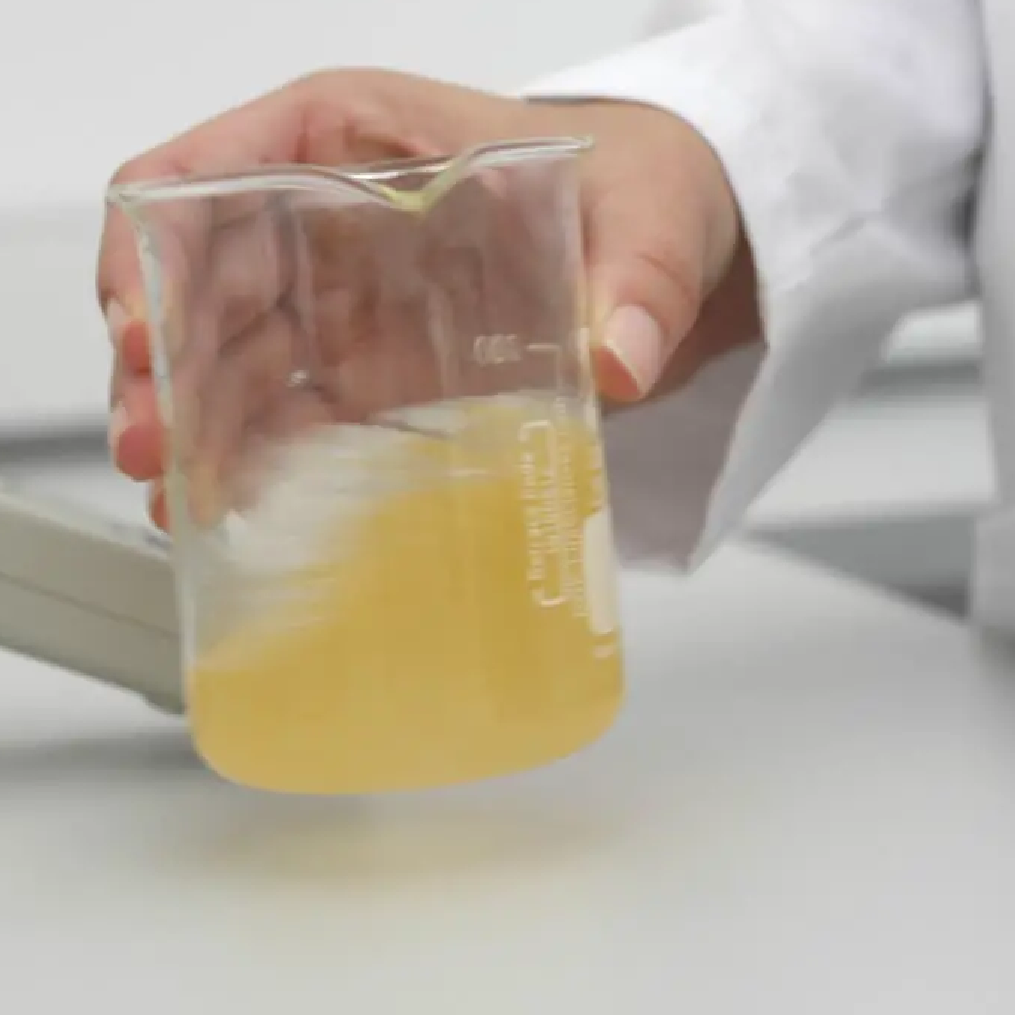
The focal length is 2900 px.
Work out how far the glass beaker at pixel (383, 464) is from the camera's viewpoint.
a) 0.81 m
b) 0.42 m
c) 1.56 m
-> b
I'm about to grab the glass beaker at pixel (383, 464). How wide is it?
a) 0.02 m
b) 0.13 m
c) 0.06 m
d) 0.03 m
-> c
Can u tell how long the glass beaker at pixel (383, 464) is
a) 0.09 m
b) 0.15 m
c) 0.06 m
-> a
